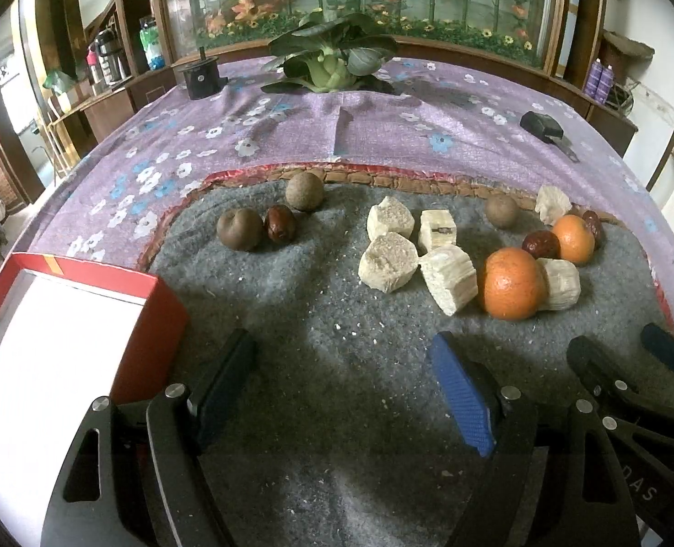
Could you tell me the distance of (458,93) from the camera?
0.330 m

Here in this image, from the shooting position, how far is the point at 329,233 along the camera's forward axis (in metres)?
0.150

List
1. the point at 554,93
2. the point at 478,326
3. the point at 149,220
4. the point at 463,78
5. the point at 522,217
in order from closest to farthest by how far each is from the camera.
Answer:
1. the point at 478,326
2. the point at 522,217
3. the point at 149,220
4. the point at 463,78
5. the point at 554,93

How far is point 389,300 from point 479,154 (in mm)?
166

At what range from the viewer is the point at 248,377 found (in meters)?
0.108

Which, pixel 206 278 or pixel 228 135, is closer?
pixel 206 278

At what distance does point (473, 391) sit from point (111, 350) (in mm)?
162

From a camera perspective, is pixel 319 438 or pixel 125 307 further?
pixel 125 307

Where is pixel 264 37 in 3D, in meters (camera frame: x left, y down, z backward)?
(0.321, -1.017, -0.870)

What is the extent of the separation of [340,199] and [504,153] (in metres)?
0.180

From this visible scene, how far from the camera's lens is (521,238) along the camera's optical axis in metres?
0.150

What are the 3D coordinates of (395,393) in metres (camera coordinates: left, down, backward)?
(-0.023, 0.049, -0.105)

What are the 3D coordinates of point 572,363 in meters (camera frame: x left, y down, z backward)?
(-0.121, 0.048, -0.102)

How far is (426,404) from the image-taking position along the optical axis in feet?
0.333

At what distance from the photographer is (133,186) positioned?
8.33 inches

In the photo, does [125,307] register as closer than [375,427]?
No

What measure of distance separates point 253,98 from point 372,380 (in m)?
0.365

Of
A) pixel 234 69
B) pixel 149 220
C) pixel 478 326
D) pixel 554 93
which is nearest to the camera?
pixel 478 326

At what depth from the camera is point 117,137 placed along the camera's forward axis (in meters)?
0.289

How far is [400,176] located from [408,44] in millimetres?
1106

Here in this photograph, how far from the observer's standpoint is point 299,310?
127mm

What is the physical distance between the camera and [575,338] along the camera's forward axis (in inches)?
4.23

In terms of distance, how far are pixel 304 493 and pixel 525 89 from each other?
2.189 feet
